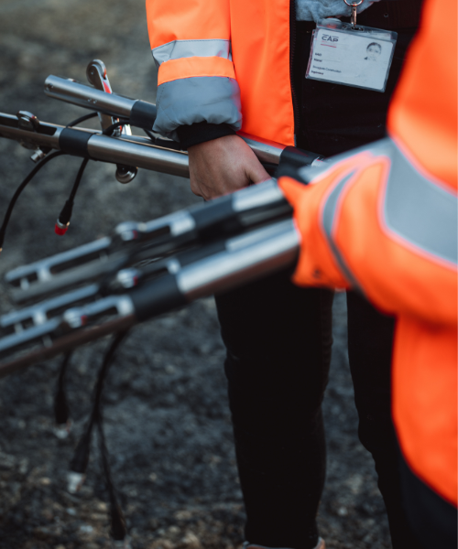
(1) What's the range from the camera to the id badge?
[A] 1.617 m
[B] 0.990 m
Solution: [B] 0.990 m
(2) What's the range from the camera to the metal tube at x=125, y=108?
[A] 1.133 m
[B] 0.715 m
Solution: [A] 1.133 m
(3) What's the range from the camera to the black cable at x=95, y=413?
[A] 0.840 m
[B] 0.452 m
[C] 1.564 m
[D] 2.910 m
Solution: [A] 0.840 m
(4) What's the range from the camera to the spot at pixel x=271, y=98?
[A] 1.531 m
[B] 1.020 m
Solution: [B] 1.020 m
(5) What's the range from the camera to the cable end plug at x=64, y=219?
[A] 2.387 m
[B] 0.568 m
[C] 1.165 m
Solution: [C] 1.165 m
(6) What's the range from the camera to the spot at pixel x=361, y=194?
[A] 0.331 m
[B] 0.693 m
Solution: [B] 0.693 m
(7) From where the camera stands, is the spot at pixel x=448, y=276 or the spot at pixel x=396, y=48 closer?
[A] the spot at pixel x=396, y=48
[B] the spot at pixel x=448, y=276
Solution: [B] the spot at pixel x=448, y=276
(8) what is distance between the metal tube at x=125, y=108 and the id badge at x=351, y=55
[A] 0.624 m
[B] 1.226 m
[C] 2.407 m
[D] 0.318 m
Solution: [D] 0.318 m
